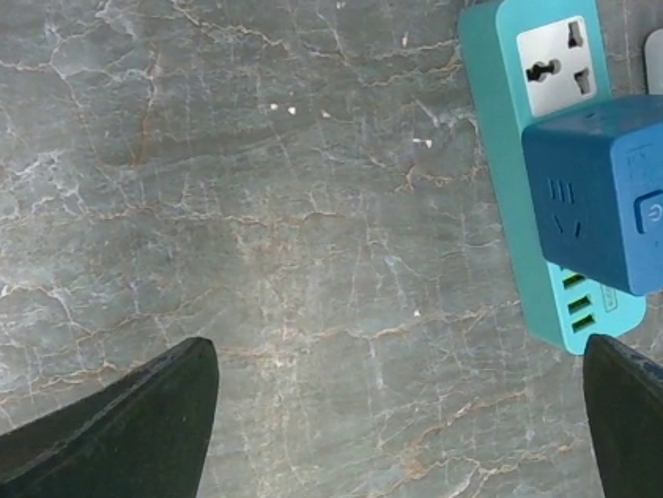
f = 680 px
With the dark blue cube plug at 633,188 set to zero depth, the teal socket strip at 547,46 sits at 4.7 centimetres.
The distance from the camera to the spot at pixel 581,445 is 34.8 centimetres.
From the viewpoint of this photo, the spot at pixel 3,111 is 24.1 centimetres away.
From where the picture was taken, the spot at pixel 5,93 is about 24.0 centimetres away.
From the viewpoint of this photo, the spot at pixel 265,33 is 26.2 centimetres away.
